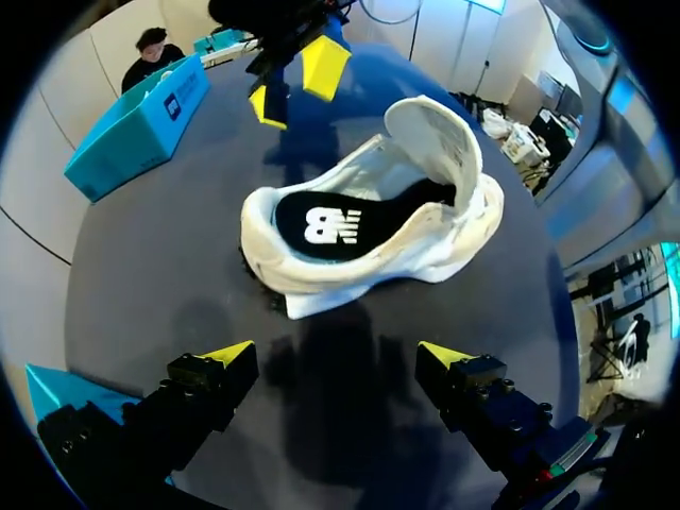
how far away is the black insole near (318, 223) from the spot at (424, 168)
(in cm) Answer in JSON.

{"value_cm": 10.6}

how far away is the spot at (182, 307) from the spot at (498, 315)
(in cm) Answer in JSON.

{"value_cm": 37.2}

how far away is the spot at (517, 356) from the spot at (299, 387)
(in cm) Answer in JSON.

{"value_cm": 25.8}

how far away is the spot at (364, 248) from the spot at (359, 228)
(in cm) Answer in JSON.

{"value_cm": 1.7}

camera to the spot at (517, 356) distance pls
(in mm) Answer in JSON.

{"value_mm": 191}

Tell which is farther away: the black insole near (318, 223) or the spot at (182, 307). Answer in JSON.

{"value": "spot at (182, 307)"}

